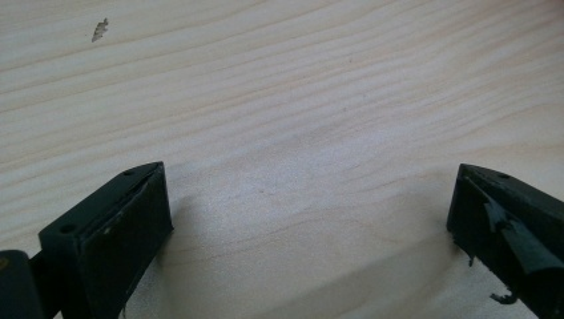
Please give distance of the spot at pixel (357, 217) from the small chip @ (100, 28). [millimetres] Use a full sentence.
The 3D distance between the spot at pixel (357, 217) and the small chip @ (100, 28) comes to 153 millimetres.
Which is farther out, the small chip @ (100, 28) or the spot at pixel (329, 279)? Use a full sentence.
Between the small chip @ (100, 28) and the spot at pixel (329, 279), the one lying at greater depth is the small chip @ (100, 28).
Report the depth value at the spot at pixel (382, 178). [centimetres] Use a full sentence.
From the lens, the spot at pixel (382, 178) is about 11.5 centimetres away.
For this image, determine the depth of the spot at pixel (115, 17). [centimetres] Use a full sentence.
From where the picture was taken, the spot at pixel (115, 17) is about 14.8 centimetres away.
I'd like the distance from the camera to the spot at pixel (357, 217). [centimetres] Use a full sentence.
Along the camera's viewing axis, the spot at pixel (357, 217) is 10.9 centimetres out.
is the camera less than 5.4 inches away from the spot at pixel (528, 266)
Yes
